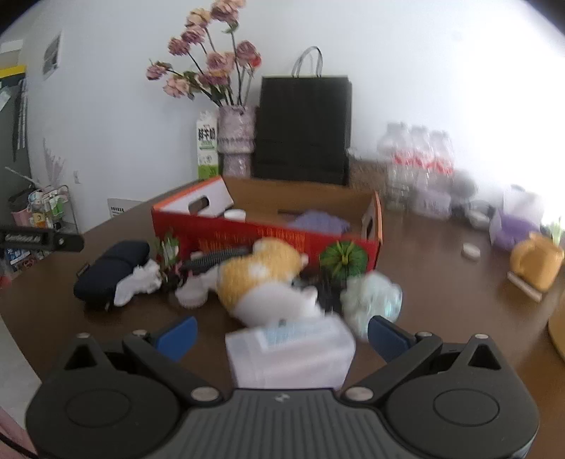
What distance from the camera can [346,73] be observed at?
62.0cm

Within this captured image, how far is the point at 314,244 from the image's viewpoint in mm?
312

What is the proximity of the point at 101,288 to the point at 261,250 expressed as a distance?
203mm

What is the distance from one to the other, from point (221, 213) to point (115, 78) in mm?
1088

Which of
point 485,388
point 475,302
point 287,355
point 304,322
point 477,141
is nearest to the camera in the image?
point 485,388

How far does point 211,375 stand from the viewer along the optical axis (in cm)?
20.9

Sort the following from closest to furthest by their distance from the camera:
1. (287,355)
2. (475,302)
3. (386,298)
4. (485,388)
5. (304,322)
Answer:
(485,388) < (287,355) < (304,322) < (386,298) < (475,302)

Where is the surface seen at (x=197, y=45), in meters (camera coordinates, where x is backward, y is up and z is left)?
(-0.700, 0.774, 0.316)

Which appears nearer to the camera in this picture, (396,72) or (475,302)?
(475,302)

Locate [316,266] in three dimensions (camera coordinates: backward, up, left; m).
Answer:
(-0.326, -0.014, -0.042)

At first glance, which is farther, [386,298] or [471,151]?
[471,151]

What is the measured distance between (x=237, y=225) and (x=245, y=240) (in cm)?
2.2

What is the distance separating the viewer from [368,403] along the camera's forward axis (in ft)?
0.17

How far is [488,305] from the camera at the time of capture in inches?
11.42

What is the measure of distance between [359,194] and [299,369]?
40.6 centimetres

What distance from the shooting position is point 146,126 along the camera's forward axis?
937mm

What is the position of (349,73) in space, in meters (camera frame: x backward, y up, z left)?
(-0.617, 0.532, -0.192)

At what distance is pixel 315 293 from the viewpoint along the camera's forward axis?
0.24 m

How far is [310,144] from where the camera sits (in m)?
0.66

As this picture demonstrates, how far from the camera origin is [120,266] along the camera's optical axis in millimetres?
303

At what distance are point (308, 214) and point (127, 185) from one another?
1.07m

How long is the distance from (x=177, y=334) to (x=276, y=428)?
7.3 cm

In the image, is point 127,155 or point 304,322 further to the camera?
point 127,155
